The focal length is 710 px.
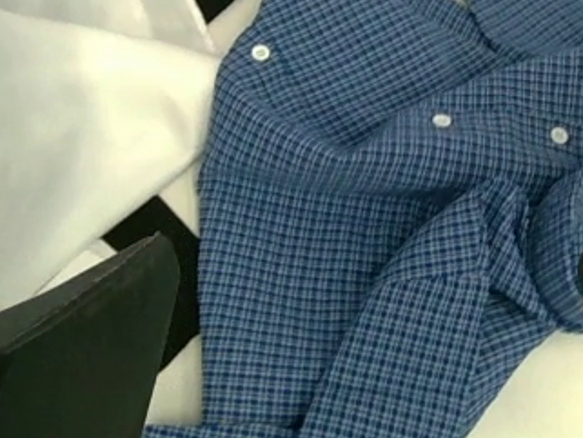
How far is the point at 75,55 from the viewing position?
489mm

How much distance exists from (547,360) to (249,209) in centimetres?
23.3

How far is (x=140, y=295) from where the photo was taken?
0.134 m

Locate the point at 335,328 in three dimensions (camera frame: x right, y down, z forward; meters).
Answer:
(0.029, 0.070, 0.465)

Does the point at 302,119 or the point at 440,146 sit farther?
the point at 302,119

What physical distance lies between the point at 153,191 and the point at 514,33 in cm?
32.7

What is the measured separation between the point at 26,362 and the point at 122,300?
31 millimetres

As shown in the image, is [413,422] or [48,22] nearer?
[413,422]

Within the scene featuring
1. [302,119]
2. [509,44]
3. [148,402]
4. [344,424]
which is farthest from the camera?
[509,44]

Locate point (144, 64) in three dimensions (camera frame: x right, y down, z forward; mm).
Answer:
(-100, -107, 499)

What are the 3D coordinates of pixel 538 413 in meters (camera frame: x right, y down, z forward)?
(0.167, 0.132, 0.471)

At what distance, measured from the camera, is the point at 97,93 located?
49.3 centimetres

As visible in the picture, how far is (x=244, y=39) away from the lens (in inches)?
20.06

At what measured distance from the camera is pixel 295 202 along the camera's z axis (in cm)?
49.9

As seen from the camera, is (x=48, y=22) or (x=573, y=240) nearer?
(x=573, y=240)

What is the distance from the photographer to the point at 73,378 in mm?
108

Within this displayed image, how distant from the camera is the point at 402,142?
1.516ft

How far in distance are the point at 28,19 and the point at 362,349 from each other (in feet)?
1.024

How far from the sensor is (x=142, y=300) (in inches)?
5.34

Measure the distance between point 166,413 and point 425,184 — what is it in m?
0.219

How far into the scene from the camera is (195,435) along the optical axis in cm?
43.3

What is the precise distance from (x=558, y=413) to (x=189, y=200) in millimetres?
294

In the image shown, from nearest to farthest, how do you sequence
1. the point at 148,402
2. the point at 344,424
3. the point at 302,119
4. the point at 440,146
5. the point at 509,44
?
the point at 148,402 → the point at 344,424 → the point at 440,146 → the point at 302,119 → the point at 509,44
